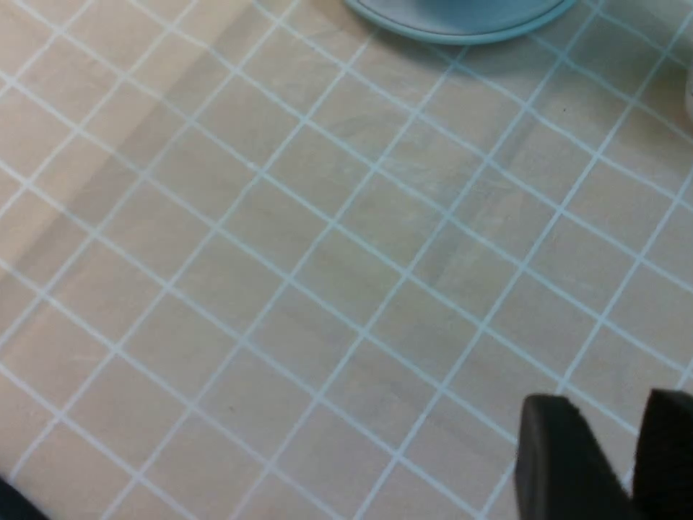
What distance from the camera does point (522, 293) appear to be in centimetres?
33.9

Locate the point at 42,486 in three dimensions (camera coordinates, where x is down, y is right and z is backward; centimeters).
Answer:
(10.6, -14.3, -31.2)

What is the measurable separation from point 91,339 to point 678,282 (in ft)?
0.995

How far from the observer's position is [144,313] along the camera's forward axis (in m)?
0.335

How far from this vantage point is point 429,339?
1.090 ft

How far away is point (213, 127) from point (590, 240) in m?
0.213

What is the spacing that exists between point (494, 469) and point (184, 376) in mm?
159

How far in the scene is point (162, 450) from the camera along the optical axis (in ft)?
1.039

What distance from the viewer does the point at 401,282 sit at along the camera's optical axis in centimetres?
34.0

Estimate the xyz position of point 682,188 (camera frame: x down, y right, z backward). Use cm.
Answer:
(-3.9, 18.4, -35.5)

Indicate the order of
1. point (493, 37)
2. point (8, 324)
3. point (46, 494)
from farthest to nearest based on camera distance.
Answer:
point (493, 37) > point (8, 324) > point (46, 494)

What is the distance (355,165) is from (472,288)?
0.303ft

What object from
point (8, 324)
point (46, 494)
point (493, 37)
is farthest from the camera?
point (493, 37)

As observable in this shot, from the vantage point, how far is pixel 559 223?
350 millimetres

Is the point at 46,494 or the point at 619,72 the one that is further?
the point at 619,72

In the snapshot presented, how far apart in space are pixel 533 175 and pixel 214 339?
7.57 inches

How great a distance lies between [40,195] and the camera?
352 mm

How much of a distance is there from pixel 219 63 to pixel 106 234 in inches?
4.51

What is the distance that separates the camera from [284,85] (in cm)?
37.1

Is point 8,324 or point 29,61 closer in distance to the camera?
point 8,324

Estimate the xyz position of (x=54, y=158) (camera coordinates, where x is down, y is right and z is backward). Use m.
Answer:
(-0.054, -0.156, -0.358)

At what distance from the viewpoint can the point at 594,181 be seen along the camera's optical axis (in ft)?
1.170

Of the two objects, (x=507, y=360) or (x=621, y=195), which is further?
(x=621, y=195)
